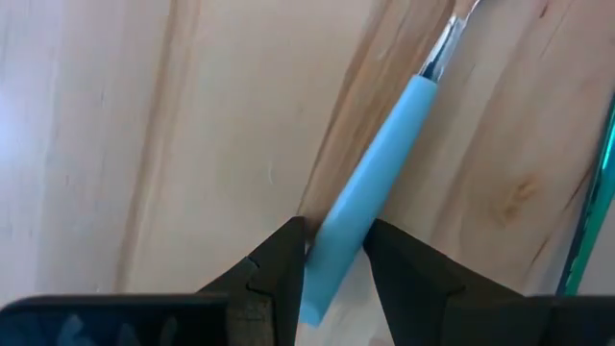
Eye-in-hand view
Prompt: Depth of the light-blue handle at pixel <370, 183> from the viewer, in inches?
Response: approximately 3.6 inches

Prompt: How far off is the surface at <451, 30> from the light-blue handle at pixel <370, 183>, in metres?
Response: approximately 0.047 metres

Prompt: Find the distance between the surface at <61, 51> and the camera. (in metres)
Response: approximately 0.092 metres

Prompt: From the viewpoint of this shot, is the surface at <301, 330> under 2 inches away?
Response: no

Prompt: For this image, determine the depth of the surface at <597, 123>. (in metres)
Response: approximately 0.090 metres

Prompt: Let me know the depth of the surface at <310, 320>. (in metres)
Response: approximately 0.101 metres

